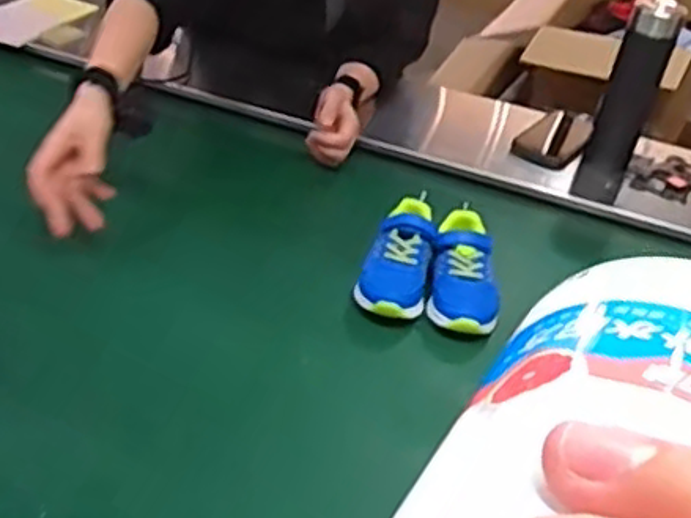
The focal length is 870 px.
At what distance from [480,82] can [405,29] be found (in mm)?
996

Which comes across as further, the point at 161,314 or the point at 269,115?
the point at 269,115

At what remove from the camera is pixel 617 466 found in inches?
4.66

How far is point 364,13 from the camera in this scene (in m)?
1.313

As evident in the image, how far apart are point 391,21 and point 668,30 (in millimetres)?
390

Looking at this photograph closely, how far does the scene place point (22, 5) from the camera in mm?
1462

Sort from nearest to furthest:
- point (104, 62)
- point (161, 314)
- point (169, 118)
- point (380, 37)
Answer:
point (161, 314) < point (104, 62) < point (169, 118) < point (380, 37)

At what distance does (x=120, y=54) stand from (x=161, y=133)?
0.225 metres

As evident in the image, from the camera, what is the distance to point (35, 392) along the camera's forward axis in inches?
28.64

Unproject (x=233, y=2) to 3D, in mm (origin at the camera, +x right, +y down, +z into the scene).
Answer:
(-169, -386, 1309)

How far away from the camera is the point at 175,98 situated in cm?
122.5

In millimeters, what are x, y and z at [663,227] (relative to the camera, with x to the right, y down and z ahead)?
(435, -43, 1254)

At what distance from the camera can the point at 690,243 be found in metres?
1.227

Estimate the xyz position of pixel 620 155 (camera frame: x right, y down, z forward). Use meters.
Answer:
(0.379, -0.144, 1.257)

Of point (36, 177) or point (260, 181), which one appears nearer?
point (36, 177)

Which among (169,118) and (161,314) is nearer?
(161,314)

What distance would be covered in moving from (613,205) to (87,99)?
745 mm

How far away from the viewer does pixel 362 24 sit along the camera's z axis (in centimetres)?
132.7

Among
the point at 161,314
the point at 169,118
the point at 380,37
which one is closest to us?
the point at 161,314

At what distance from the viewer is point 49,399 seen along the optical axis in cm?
73.6

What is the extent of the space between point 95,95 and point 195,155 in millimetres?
323

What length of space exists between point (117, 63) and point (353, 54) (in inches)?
17.80

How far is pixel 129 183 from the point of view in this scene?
119.8 cm
